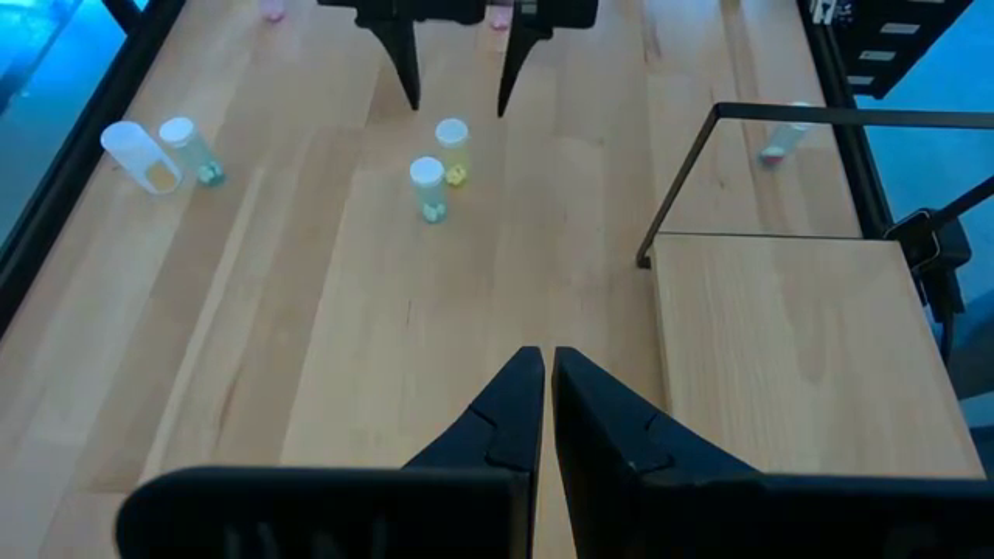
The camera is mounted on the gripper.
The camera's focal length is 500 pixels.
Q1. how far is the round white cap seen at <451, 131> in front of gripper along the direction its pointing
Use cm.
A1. 33.8 cm.

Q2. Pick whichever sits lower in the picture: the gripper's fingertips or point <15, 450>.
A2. Point <15, 450>.

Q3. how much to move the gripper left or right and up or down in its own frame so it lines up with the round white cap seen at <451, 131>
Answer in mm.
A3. 53 mm left; 32 mm up.

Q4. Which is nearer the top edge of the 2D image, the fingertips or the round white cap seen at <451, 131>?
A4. The round white cap seen at <451, 131>.

